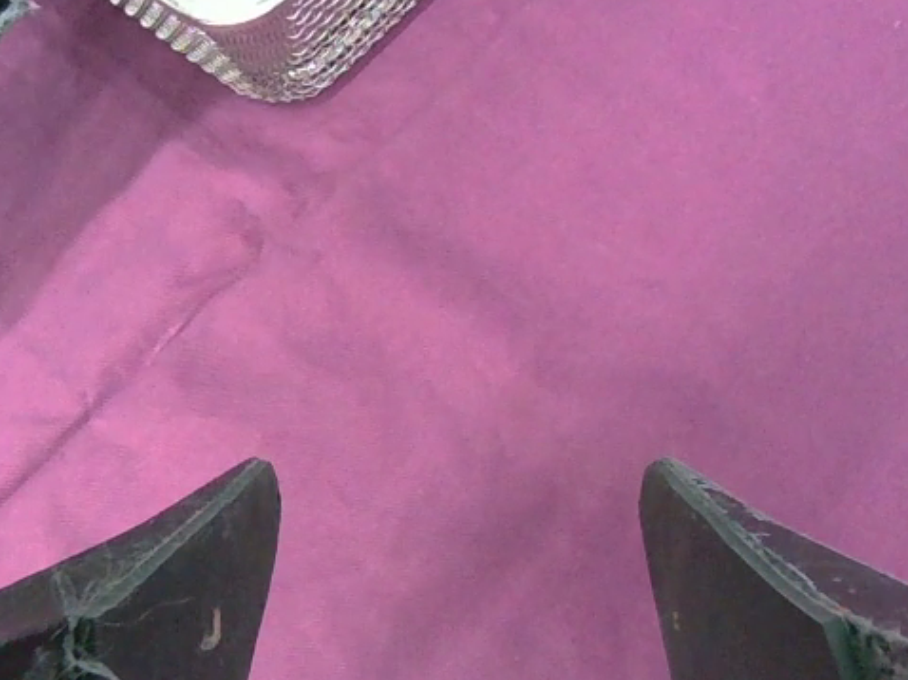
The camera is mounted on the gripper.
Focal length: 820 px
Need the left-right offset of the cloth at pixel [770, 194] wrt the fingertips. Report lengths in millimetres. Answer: 117 to the right
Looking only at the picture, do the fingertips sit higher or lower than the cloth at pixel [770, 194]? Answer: lower
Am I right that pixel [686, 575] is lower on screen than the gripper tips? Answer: yes
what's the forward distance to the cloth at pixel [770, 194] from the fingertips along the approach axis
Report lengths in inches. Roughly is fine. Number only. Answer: 7
